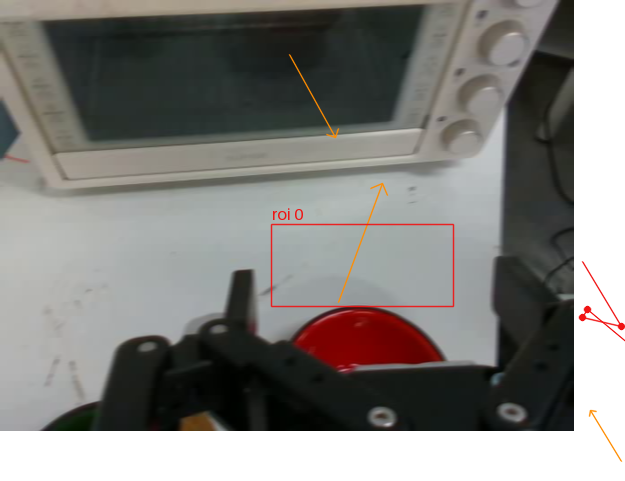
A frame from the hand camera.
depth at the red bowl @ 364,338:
50.9 cm
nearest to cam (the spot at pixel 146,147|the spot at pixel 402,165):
the spot at pixel 146,147
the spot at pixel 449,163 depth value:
69.2 cm
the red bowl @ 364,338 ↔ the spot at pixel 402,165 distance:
26.1 cm
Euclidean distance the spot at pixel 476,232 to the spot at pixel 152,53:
40.5 cm
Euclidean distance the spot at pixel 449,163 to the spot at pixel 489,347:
24.3 cm
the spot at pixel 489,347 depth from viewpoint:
55.5 cm
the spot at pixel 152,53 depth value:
48.3 cm
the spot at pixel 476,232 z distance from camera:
63.4 cm
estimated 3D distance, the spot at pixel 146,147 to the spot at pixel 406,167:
31.7 cm
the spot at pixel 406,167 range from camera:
68.4 cm
